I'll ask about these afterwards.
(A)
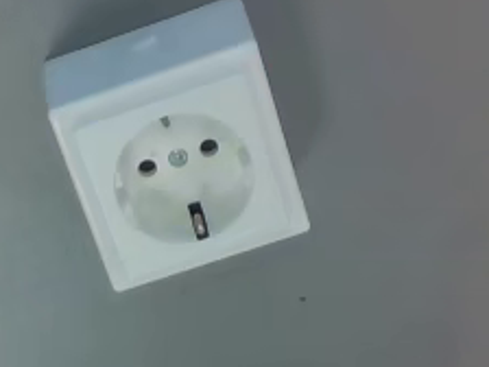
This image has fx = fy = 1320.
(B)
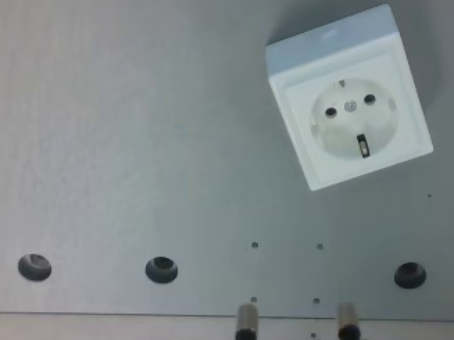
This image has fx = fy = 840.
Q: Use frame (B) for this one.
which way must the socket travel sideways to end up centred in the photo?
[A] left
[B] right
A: [A]
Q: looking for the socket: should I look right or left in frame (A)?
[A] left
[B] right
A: [A]
